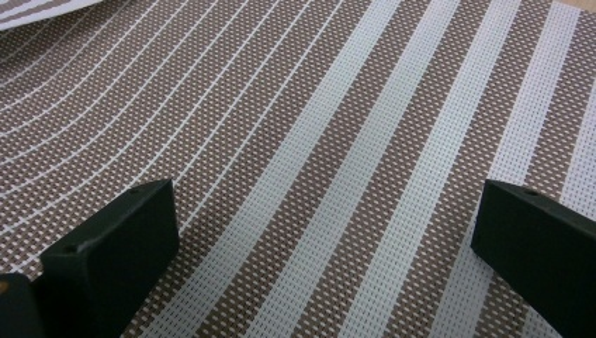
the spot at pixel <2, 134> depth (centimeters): 12
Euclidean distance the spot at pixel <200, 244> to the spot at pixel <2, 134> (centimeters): 10
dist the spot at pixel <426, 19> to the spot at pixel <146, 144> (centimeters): 13
